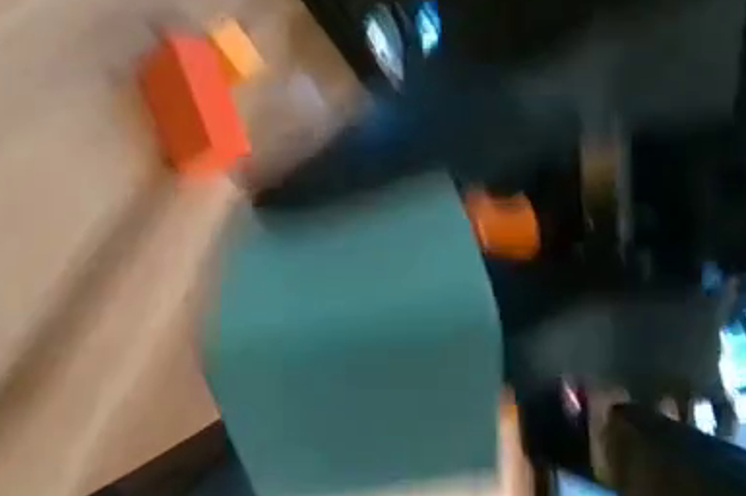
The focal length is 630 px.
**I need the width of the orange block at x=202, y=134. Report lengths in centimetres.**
Roughly 3.9 cm.

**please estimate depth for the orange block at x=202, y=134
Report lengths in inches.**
Roughly 11.7 in.

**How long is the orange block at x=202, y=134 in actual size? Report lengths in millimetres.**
Roughly 66 mm.

